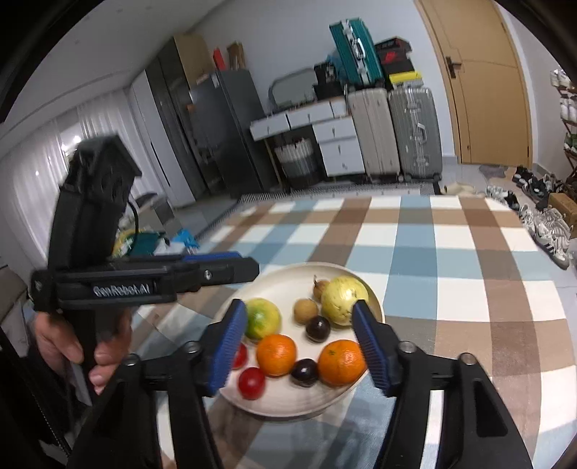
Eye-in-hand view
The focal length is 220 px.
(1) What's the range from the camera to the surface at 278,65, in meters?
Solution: 1.714m
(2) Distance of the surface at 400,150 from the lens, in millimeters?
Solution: 1456mm
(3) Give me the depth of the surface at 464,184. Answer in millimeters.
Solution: 1189mm
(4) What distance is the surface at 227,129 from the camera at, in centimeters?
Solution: 192.5cm
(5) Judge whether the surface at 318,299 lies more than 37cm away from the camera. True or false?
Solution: false
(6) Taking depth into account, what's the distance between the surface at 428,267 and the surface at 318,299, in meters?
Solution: 0.152m
